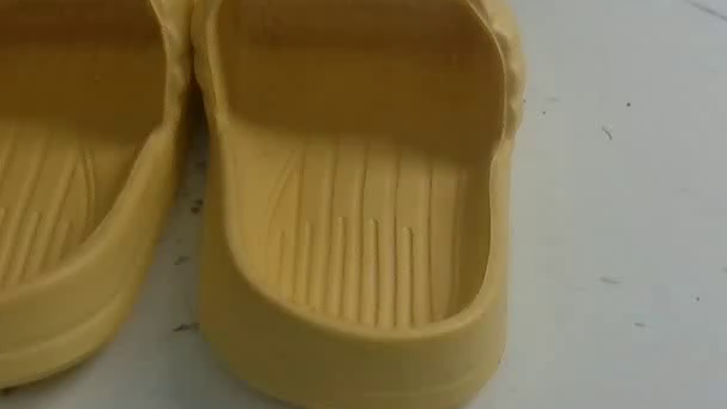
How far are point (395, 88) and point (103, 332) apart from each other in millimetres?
125

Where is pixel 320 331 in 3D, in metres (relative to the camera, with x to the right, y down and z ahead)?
(-0.010, 0.030, 0.259)

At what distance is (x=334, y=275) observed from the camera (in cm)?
28.6

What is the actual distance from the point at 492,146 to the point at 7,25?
0.532ft

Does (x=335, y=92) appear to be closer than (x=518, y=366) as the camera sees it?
No

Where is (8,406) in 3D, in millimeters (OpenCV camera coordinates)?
(-91, 52, 275)

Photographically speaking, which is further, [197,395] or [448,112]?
[448,112]

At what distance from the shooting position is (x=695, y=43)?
426 mm

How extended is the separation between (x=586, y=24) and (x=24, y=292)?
0.259 meters

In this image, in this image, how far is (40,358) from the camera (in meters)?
0.267

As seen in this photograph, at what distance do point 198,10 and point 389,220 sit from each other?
0.289 feet

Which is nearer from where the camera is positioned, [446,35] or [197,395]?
[197,395]

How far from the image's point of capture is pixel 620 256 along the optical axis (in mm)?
333

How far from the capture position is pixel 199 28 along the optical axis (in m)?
0.325

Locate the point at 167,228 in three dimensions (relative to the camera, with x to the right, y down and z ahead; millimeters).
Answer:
(-58, 7, 323)

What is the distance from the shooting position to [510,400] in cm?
28.6

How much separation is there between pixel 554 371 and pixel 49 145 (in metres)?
0.162

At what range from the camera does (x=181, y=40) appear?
1.066 feet

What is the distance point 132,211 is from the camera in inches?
11.31

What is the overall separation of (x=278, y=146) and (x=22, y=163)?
0.075 metres

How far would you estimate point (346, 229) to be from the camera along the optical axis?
30.2 centimetres
